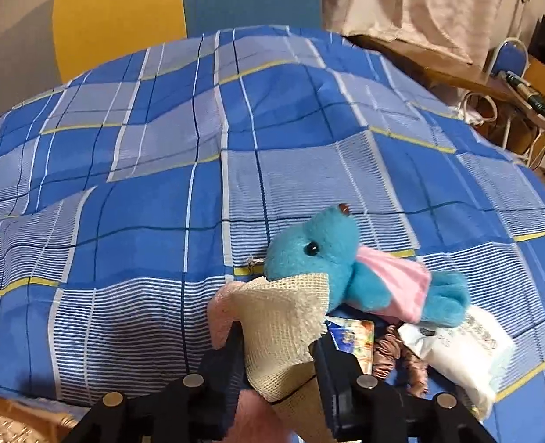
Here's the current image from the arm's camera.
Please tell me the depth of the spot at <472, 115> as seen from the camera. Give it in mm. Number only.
716
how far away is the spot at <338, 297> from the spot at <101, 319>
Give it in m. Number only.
0.19
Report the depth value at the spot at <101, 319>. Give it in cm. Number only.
18
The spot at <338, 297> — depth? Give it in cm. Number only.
16
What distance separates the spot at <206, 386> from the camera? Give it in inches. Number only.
3
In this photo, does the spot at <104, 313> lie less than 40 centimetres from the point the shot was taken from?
Yes.
